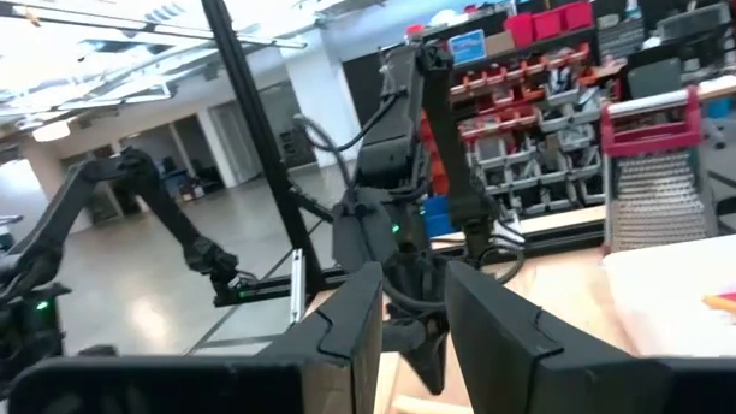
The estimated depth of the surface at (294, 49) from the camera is 5.2 meters.
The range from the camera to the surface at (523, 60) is 2.2 meters.
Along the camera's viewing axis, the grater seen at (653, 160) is 0.5 meters out.
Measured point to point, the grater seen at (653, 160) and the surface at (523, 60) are 1.9 meters apart.
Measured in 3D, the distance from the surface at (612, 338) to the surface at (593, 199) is 2.1 meters.
